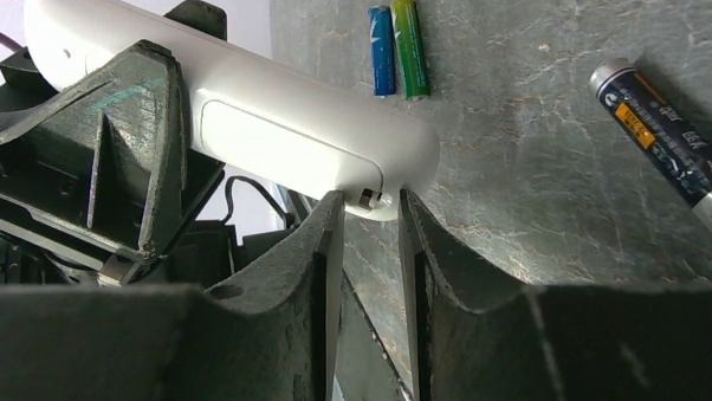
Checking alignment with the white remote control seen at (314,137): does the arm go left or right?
left
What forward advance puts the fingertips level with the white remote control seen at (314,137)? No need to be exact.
1 centimeter
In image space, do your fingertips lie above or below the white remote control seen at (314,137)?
below
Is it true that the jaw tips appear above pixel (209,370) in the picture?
yes
